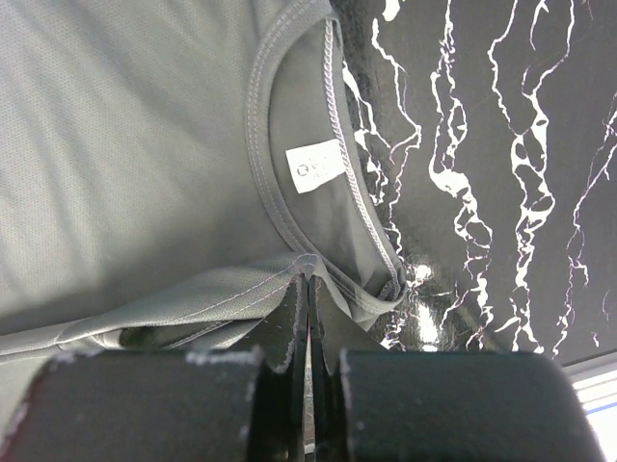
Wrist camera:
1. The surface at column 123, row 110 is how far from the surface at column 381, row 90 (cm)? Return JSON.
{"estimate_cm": 13.4}
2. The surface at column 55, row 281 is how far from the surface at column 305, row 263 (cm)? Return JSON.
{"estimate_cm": 15.2}
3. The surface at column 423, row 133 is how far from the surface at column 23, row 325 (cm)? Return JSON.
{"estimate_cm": 27.7}
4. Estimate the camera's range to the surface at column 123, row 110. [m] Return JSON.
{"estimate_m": 0.187}
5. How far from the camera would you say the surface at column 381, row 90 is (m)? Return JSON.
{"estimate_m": 0.205}
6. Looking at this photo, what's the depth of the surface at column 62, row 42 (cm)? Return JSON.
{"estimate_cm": 16.9}
